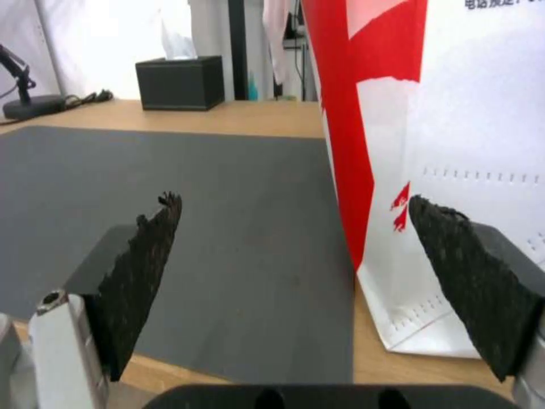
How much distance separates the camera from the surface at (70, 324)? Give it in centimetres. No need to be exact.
7
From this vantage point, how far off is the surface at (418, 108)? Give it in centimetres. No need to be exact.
16
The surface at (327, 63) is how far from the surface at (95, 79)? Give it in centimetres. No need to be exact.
102
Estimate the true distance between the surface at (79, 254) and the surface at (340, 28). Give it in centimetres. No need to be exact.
31
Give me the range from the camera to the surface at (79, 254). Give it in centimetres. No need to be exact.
30
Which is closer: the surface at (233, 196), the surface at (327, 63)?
surface at (327, 63)
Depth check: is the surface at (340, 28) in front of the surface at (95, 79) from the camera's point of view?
Yes
